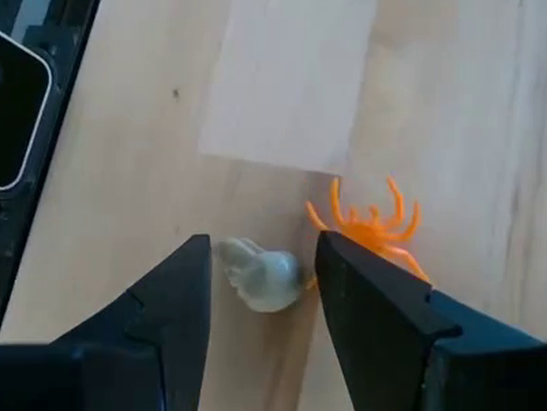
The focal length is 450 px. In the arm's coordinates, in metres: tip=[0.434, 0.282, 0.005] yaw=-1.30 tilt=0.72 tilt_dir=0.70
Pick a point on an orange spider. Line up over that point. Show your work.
Orange spider: at (373, 232)
Going straight down, the gripper lands at: (274, 252)
Error right in the image ≈ 0.023 m
Error up in the image ≈ 0.005 m
Image right, in the arm's axes = (cos(yaw), sin(yaw)) = (cos(-1.30), sin(-1.30)) = (0.267, -0.964)
Image up, in the arm's axes = (-sin(yaw), cos(yaw)) = (0.964, 0.267)
Move = error right * image right + error up * image up = 0.023 * (0.267, -0.964) + 0.005 * (0.964, 0.267) = (0.011, -0.021) m
Target = tip + move = (0.434, 0.282) + (0.011, -0.021) = (0.445, 0.261) m
Length of the move = sqrt(0.011^2 + (-0.021)^2) = 0.024 m
Lined up to begin with (within 0.02 m)? 0.024 >= 0.02, so no
